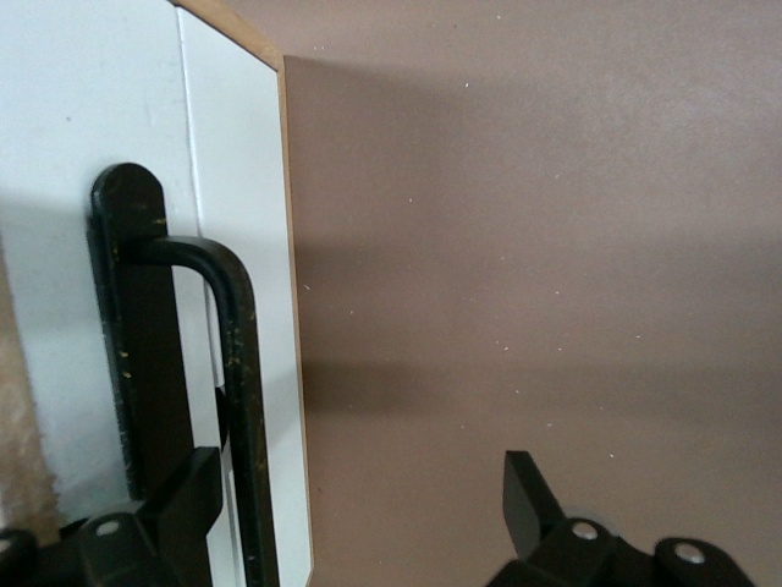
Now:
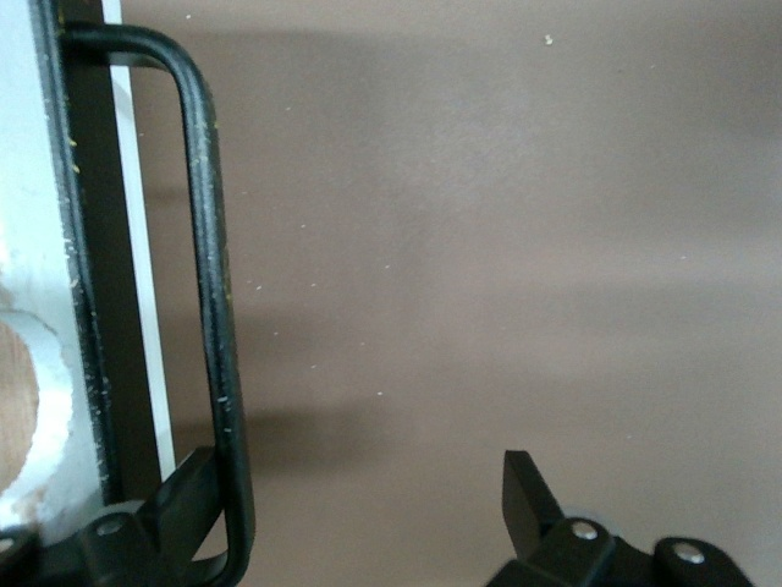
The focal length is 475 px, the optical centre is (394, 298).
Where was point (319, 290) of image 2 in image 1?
[563, 356]
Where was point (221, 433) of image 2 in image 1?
moved
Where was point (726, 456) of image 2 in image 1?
out of view
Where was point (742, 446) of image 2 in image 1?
out of view
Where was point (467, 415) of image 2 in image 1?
[698, 488]
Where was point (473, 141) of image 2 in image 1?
[753, 214]
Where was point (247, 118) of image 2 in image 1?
[512, 186]
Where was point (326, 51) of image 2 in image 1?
[602, 119]
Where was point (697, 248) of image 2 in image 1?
out of view
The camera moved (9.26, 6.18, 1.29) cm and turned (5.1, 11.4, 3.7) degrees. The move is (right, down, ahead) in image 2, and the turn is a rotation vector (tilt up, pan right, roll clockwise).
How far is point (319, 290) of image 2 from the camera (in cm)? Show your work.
Same point in image 1: (563, 356)
Lens distortion: small
With the camera's turn undone = (563, 356) rotated by (-5.1, -11.4, -3.7) degrees = (468, 388)
Disparity in x = 468 - 319 = 149 px
Pixels from centre = 468 - 394 = 74 px
Depth = (focal length · move right - pixels from centre · move ahead) / disparity = (475 · 9.26 - 74 · 1.29) / 149 = (4398.5 - 95.46) / 149 = 4303.04 / 149 = 28.9 cm
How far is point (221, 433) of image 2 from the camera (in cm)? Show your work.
Same point in image 1: it moved, so can't triangulate
Depth by eye ≈ 13.4 cm
